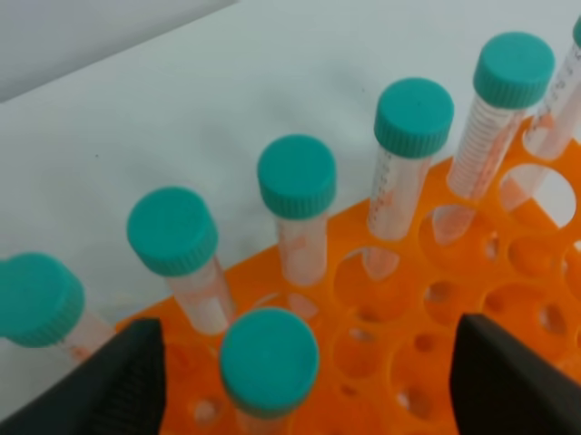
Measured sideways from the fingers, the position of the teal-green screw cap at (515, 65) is 0.059 meters right.
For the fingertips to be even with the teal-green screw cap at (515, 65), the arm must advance 0.059 meters.
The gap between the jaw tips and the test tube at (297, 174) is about 0.047 meters.
